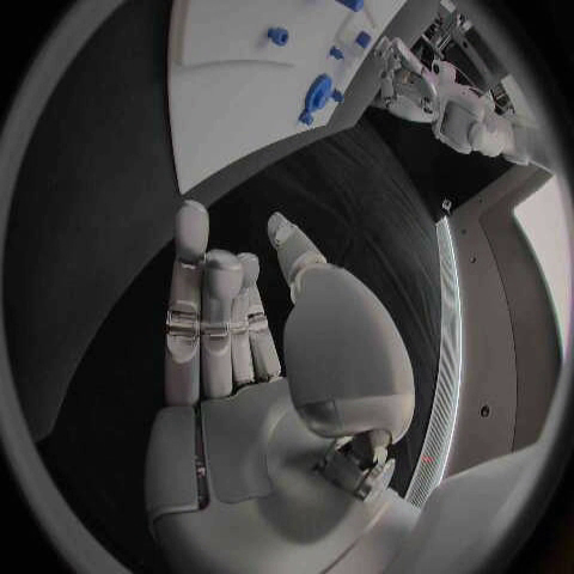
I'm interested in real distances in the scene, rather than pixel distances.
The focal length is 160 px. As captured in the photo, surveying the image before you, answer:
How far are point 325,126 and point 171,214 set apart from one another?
1.401 ft

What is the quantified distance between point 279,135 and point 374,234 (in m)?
0.985

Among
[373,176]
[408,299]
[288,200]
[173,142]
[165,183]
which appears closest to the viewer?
[173,142]

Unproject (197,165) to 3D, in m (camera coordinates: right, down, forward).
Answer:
(-0.093, -0.106, 0.144)

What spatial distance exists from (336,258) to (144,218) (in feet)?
2.564

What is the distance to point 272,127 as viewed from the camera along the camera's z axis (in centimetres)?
19.5

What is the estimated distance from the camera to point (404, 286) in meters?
0.989

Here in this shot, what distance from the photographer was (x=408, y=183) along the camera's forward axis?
5.508 feet

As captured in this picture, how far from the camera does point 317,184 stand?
875 mm

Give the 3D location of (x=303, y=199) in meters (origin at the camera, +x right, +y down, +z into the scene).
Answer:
(0.108, -0.368, 0.797)

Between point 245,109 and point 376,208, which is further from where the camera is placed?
point 376,208

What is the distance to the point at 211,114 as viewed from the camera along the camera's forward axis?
0.355 ft

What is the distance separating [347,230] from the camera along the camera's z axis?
873mm

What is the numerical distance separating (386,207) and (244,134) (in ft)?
4.707

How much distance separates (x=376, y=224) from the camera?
1.017 metres

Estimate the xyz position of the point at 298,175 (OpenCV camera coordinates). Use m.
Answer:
(0.089, -0.509, 0.835)

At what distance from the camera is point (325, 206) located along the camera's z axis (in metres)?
0.852

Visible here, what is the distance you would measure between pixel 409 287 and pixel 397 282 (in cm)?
18.8

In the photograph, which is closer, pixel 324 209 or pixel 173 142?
pixel 173 142

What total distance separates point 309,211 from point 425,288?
1269mm

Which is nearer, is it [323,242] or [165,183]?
[165,183]

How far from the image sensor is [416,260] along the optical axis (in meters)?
1.181

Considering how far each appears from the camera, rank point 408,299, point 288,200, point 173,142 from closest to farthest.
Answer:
point 173,142
point 288,200
point 408,299
